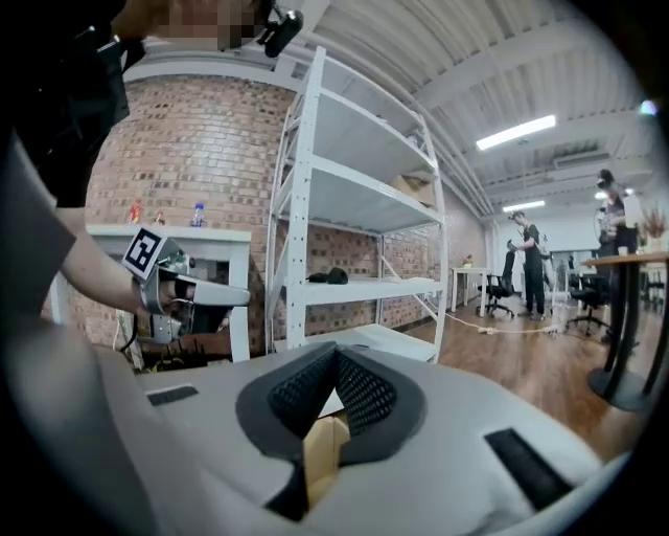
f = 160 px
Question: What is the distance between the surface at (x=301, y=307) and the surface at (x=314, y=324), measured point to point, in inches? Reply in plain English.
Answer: Straight-line distance, the surface at (x=301, y=307) to the surface at (x=314, y=324): 28.6 in.

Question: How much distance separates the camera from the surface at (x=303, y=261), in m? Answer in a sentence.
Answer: Relative to the camera, the surface at (x=303, y=261) sits at a depth of 0.417 m.

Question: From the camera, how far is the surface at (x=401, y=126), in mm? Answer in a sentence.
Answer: From the lens, the surface at (x=401, y=126) is about 990 mm away.

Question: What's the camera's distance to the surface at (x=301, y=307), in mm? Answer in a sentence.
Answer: In camera coordinates, the surface at (x=301, y=307) has a depth of 415 mm.

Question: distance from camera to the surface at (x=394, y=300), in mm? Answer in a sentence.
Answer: The range from the camera to the surface at (x=394, y=300) is 1555 mm.

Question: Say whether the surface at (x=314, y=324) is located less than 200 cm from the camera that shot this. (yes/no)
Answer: yes

